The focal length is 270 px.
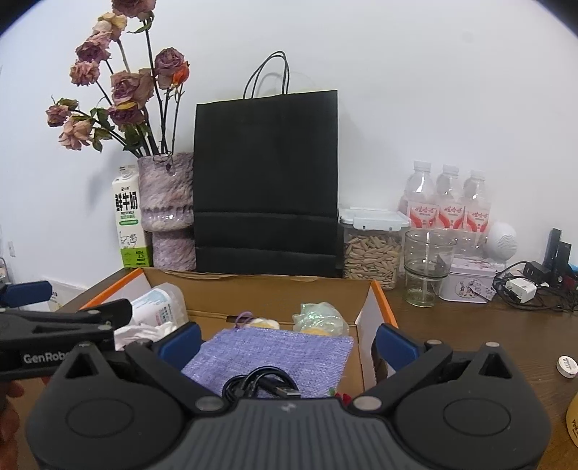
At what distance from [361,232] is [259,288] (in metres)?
0.19

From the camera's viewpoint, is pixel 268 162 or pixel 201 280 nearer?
pixel 201 280

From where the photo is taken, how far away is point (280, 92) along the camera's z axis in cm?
46.0

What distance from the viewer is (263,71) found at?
44.6 cm

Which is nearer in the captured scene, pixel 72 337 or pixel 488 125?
pixel 72 337

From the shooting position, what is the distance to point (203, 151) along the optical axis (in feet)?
1.38

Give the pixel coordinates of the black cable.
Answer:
[261, 387]

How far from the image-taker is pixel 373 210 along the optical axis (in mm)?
498

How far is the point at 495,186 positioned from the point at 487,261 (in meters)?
0.16

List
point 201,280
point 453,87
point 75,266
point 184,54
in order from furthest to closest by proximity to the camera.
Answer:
point 75,266
point 184,54
point 453,87
point 201,280

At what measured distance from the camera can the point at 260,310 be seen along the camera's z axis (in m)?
0.35

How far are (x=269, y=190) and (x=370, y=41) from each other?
1.240 ft

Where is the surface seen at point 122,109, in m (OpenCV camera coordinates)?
(-0.265, -0.241, 0.314)

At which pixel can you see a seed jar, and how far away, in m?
(372, 249), 0.423 m

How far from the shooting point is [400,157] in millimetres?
461

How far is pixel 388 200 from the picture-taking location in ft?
1.63

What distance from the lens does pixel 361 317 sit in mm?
331

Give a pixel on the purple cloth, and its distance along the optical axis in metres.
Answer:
(282, 350), 0.204 metres

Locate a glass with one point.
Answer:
(426, 268)

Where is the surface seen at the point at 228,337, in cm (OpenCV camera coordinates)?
(-5.7, 7.2, 24.1)

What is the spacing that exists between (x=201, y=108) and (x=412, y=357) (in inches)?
18.88
